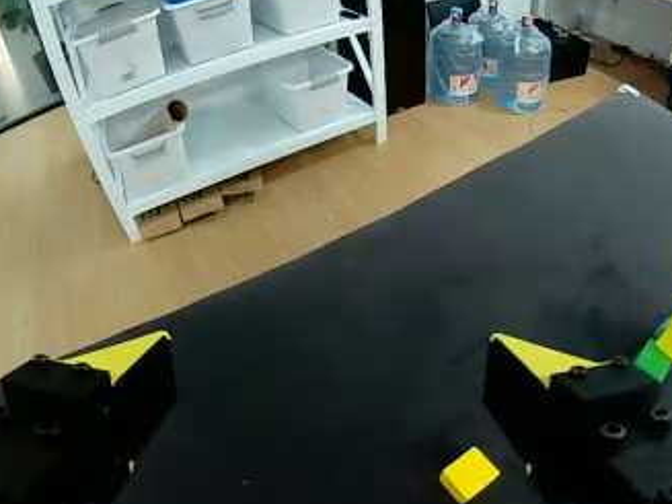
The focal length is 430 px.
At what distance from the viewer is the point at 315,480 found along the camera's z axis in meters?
0.301

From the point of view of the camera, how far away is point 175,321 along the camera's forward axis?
0.409m

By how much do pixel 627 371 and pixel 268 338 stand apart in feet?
1.141

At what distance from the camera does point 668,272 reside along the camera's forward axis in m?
0.384

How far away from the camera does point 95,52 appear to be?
1036 millimetres

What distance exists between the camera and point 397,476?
29.9cm

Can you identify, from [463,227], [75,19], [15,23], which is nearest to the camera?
[463,227]

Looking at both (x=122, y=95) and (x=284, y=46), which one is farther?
(x=284, y=46)

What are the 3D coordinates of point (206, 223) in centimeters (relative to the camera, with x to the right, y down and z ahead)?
(-48.1, -9.9, 156.2)

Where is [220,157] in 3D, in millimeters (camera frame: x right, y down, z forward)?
(-430, -345, 1544)

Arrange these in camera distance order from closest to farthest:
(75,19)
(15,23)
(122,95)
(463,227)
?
(463,227) → (122,95) → (75,19) → (15,23)

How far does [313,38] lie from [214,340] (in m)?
1.253

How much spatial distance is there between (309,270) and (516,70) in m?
1.766

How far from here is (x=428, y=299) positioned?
1.340 ft

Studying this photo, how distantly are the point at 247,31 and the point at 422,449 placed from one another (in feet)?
4.333

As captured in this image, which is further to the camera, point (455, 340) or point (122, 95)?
point (122, 95)

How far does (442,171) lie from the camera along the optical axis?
1.645m

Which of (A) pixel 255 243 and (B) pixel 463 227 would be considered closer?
(B) pixel 463 227

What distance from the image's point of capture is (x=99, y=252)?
148.4 cm

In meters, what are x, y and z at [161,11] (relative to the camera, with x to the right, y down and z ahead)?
(-0.547, -0.726, 1.108)

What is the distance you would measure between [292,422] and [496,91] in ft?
6.563

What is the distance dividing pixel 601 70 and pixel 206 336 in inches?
107.82

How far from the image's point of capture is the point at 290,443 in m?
0.323
